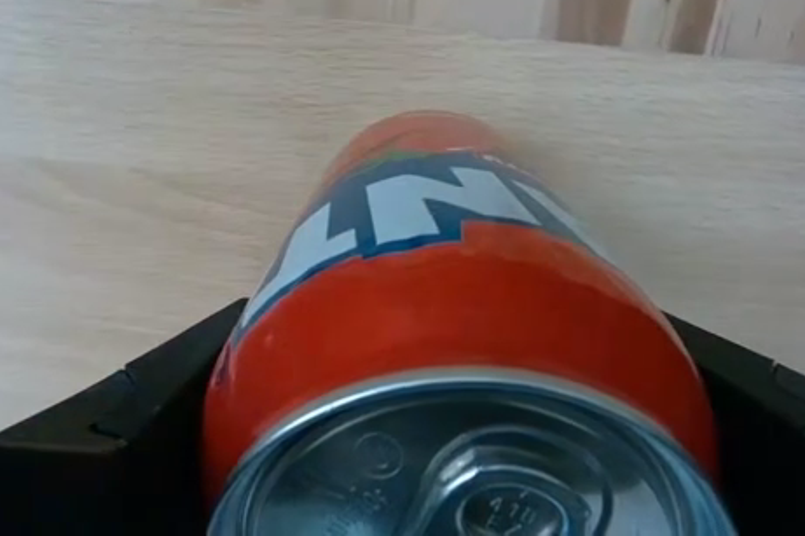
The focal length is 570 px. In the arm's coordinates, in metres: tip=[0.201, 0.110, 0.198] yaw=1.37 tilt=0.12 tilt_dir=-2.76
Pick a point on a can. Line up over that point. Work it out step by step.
Can: at (456, 393)
Going straight down, the gripper lands at: (433, 325)
Offset right in the picture ≈ 0.001 m
Offset up in the picture ≈ 0.016 m, after correcting for the viewing angle (in raw pixels, the point is below the landing spot)
Picture right, in the arm's axes = (cos(yaw), sin(yaw)) = (cos(1.37), sin(1.37)) = (0.199, 0.980)
Picture up, in the arm's axes = (-sin(yaw), cos(yaw)) = (-0.980, 0.199)
Move = offset right × picture right + offset up × picture up = 0.001 × (0.199, 0.980) + 0.016 × (-0.980, 0.199) = (-0.015, 0.004) m
Goal = tip + move = (0.201, 0.110) + (-0.015, 0.004) = (0.186, 0.114) m
Length of the move = √((-0.015)² + 0.004²) = 0.016 m
Lined up before the move (within 0.02 m)? 0.016 < 0.02, so yes
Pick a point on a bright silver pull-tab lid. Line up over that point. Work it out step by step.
Bright silver pull-tab lid: at (453, 454)
Going straight down, the gripper lands at: (433, 325)
Offset right in the picture ≈ 0.001 m
Offset up in the picture ≈ 0.007 m, after correcting for the viewing angle (in raw pixels, the point is below the landing spot)
Picture right, in the arm's axes = (cos(yaw), sin(yaw)) = (cos(1.37), sin(1.37)) = (0.199, 0.980)
Picture up, in the arm's axes = (-sin(yaw), cos(yaw)) = (-0.980, 0.199)
Move = offset right × picture right + offset up × picture up = 0.001 × (0.199, 0.980) + 0.007 × (-0.980, 0.199) = (-0.007, 0.002) m
Goal = tip + move = (0.201, 0.110) + (-0.007, 0.002) = (0.194, 0.112) m
Length of the move = √((-0.007)² + 0.002²) = 0.007 m
Lined up before the move (within 0.02 m)? 0.007 < 0.02, so yes
